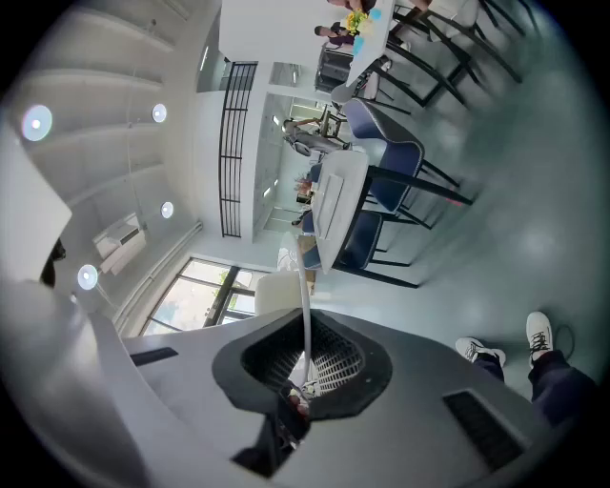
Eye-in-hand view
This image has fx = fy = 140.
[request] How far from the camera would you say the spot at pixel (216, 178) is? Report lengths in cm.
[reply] Roughly 428.5 cm from the viewpoint.
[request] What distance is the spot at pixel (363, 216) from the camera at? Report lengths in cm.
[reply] Looks like 100.6 cm.
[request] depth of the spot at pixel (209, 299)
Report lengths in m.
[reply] The depth is 3.695 m.
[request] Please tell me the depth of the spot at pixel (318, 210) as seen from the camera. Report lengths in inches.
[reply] Close to 47.9 in.
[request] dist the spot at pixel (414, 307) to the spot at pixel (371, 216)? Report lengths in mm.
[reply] About 719 mm, straight-line.
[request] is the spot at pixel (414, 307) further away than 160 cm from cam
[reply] no
